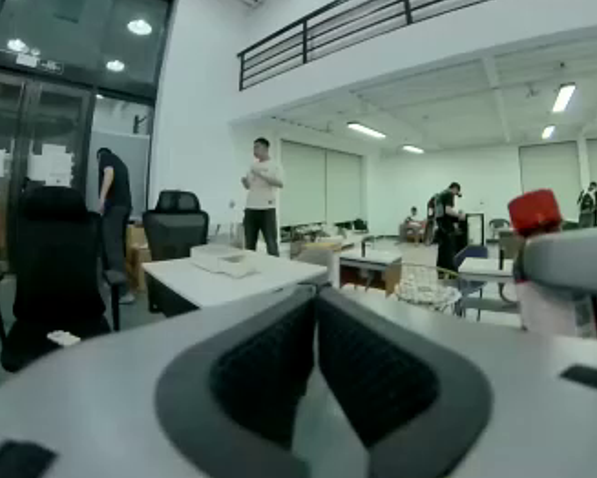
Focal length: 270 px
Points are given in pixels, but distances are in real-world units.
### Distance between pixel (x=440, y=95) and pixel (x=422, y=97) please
around 266 millimetres

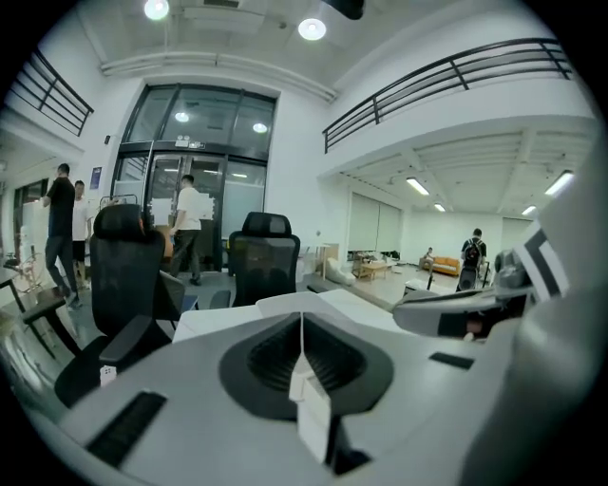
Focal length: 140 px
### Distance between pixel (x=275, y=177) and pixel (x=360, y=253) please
around 3262 millimetres

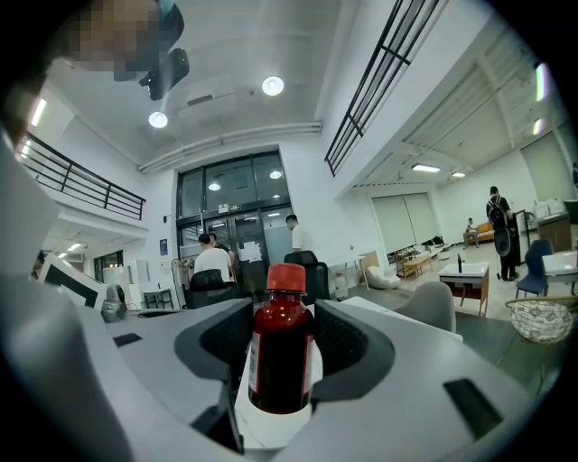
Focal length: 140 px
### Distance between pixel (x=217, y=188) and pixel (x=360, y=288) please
around 4706 millimetres

